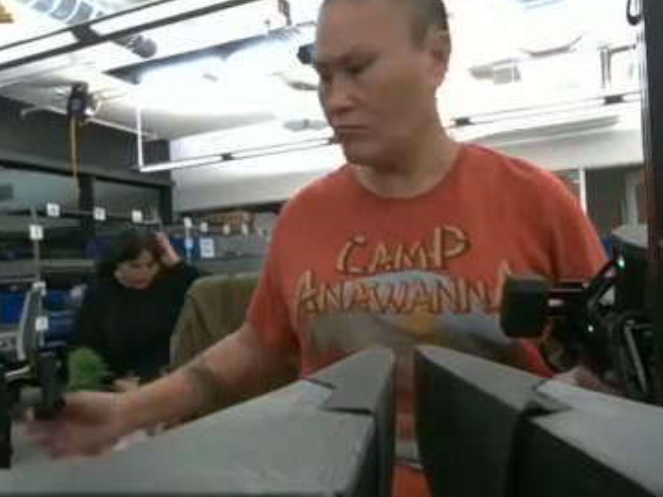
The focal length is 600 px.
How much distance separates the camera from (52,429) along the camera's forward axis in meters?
0.740

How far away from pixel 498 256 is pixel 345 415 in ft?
2.019

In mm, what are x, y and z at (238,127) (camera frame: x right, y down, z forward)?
(-811, -1054, 5307)

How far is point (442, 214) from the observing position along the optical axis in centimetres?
68.0

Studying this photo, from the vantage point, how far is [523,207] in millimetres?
676

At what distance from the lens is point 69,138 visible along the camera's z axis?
5.164 meters

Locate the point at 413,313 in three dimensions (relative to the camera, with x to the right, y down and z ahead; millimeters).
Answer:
(91, 73, 656)

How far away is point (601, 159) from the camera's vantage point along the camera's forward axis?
14.690ft

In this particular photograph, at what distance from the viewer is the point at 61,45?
3.042m

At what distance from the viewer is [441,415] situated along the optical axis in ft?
0.286

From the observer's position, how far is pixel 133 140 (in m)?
5.540

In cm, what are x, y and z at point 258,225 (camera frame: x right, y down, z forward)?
(-63.2, -19.8, 526.6)

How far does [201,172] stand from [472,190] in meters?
4.960

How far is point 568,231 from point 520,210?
5.8 centimetres

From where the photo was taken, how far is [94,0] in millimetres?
3464

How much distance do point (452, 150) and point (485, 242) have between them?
0.401ft

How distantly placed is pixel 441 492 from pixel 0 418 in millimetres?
775
